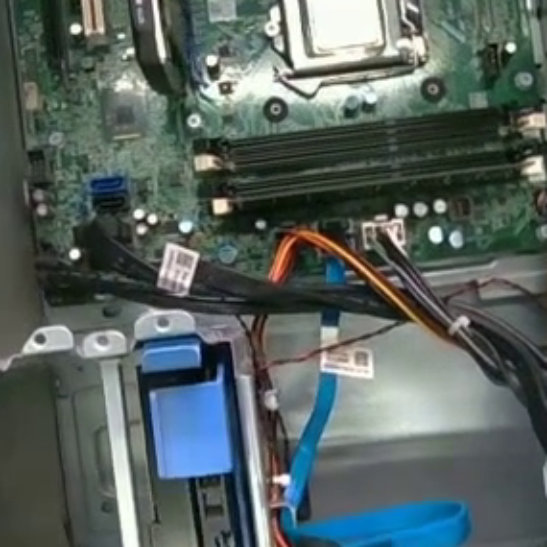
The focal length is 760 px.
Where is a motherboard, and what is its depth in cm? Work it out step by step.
Pixel: (275, 35)
Edge pixels: (16, 51), (534, 39)
Apparent size = sqrt((534 - 16)^2 + (51 - 39)^2) = 518 px
Actual size: about 25.1 cm
Depth = focal length * actual size / apparent size = 760 * 25.1 / 518 = 36.8 cm
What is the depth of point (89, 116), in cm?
36.8
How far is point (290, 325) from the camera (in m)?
0.32
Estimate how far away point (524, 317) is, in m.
0.37
